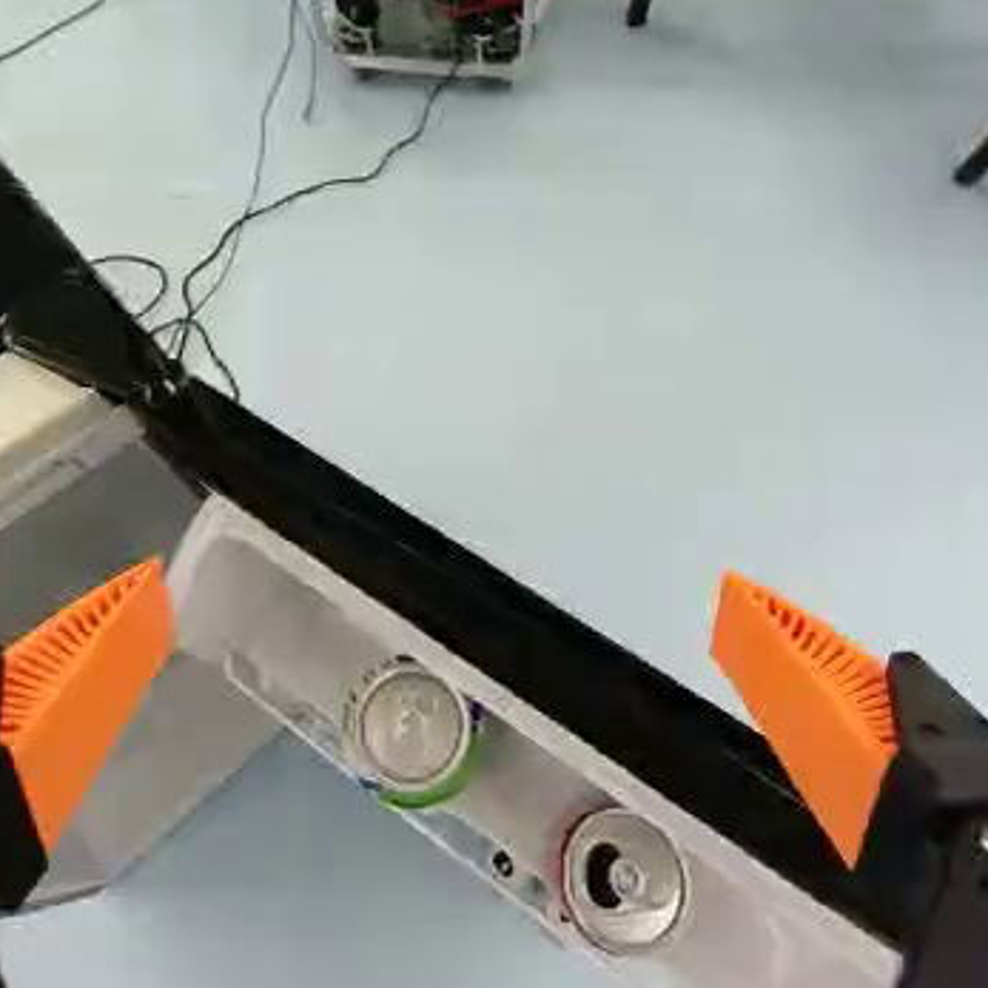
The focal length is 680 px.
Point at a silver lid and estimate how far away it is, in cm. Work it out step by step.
Location: (624, 866)
Edges: (565, 881), (687, 881)
Span in the image = 687 - 565 = 122 px
Actual span ≈ 5.1 cm
Depth = focal length × actual span / span in the image = 680 × 5.1 / 122 = 28.4 cm
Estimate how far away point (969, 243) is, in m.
1.387
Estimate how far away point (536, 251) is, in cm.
141.8
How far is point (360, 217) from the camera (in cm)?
148.4
